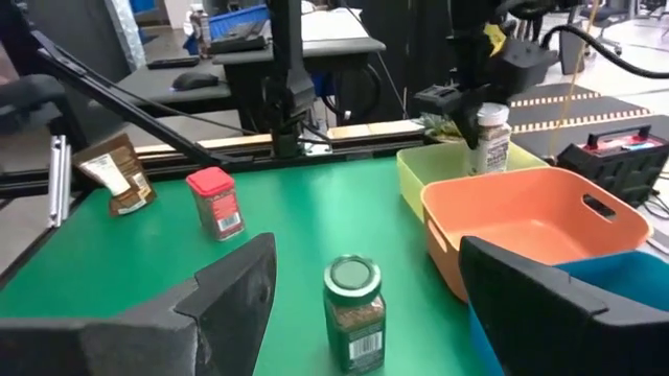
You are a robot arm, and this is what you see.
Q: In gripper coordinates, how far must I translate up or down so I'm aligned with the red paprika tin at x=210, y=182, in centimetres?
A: 9.3 centimetres down
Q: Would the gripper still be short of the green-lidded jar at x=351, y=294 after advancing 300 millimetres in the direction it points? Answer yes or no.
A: No
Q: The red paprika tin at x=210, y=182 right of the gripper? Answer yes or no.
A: No
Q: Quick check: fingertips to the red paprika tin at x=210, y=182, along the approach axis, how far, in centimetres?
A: 32.7 centimetres
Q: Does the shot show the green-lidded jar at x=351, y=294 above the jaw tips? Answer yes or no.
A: No
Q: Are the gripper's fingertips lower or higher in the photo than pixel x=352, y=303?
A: Higher
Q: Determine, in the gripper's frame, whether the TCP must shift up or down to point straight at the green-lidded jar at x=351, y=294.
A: Down
